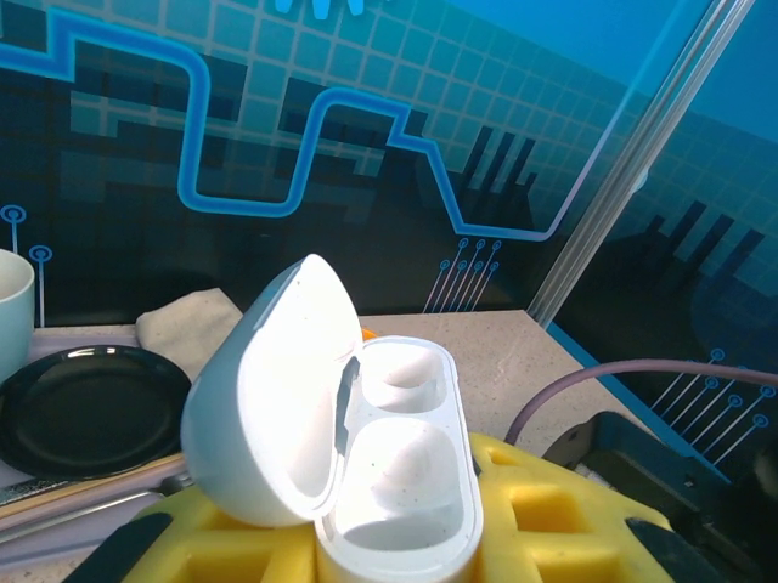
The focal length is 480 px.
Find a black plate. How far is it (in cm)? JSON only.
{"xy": [92, 412], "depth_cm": 39.6}
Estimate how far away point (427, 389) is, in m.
0.090
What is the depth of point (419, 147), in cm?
57.5
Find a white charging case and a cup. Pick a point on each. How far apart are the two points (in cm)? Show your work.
White charging case: pixel (317, 425), depth ≈ 6.7 cm
Cup: pixel (17, 273), depth ≈ 38.4 cm
Gap in the image plane ≈ 29.6 cm
Depth gap = 38.4 − 6.7 = 31.7 cm
Straight-line distance = √(gap in the image plane² + depth gap²) = √(29.6² + 31.7²) = 43.4 cm
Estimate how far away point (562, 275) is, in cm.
86.7
